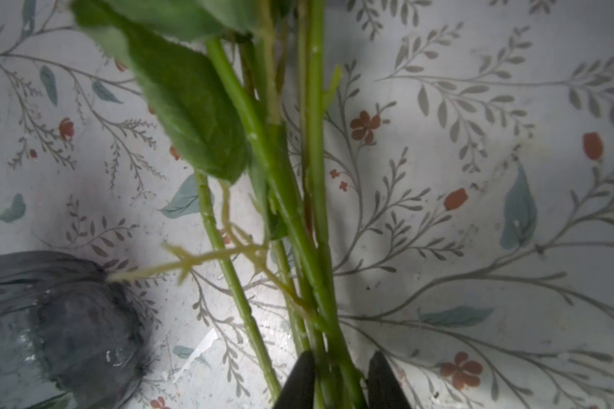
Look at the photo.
Is the left half of the image free of the leaf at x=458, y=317? yes
To tow the leaf toward the nearer side edge of the picture, do you pull it right? yes
